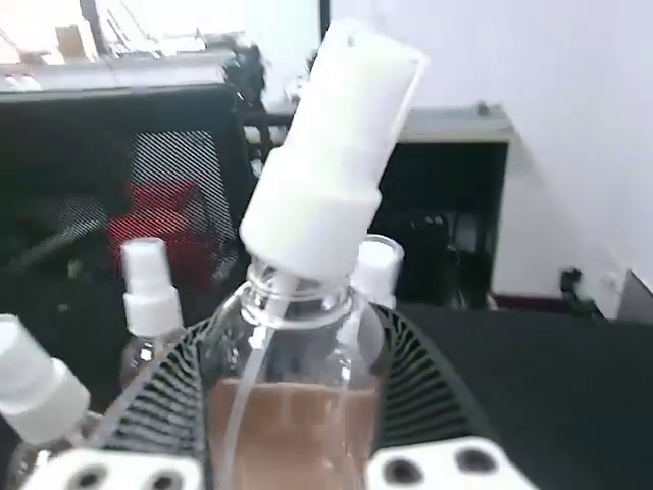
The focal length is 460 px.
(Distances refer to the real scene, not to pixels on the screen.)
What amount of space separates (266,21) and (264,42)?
0.080 m

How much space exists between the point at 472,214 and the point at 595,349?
156.7 centimetres

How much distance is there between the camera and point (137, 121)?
0.450 meters

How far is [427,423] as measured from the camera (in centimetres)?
9.0

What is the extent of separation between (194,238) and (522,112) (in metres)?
1.566

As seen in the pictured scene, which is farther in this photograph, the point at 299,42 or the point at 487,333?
the point at 299,42

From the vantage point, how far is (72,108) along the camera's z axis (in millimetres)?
456

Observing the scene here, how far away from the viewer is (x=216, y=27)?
6.688 ft

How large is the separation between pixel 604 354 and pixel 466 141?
1510 mm

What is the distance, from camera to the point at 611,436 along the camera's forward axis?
0.259m

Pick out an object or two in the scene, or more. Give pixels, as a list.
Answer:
- clear spray bottle (307,307)

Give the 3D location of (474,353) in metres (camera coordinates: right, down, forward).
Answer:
(0.111, 0.081, 0.334)

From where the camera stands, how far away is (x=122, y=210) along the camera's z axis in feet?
1.680

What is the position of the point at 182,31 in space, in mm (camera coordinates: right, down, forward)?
(-625, -945, 2098)

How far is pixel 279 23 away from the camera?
6.354 feet

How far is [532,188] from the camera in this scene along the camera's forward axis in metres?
1.748

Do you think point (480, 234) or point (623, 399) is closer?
point (623, 399)
